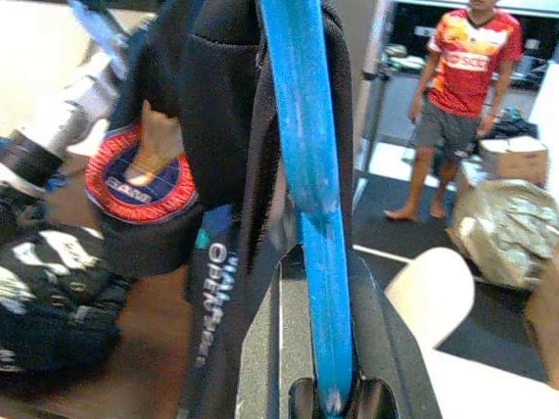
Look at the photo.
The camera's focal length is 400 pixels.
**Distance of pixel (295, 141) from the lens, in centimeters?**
6.0

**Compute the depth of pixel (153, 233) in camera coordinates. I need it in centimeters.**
35.2

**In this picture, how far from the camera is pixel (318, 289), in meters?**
0.064

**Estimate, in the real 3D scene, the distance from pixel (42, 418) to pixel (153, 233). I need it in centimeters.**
24.8

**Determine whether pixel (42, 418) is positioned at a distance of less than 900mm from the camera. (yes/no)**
Yes

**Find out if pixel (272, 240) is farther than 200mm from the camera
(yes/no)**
No

